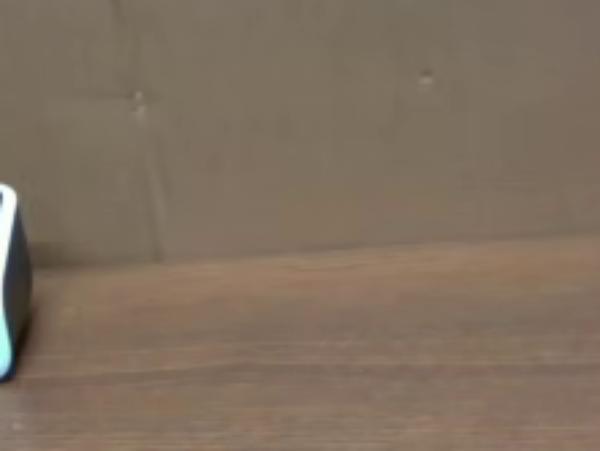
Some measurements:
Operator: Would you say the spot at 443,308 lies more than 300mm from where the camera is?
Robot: Yep.
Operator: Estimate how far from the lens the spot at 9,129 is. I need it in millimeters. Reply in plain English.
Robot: The scene depth at the spot at 9,129 is 627mm.
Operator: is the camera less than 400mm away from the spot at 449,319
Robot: Nope.
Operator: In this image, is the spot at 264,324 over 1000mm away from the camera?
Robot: Nope.
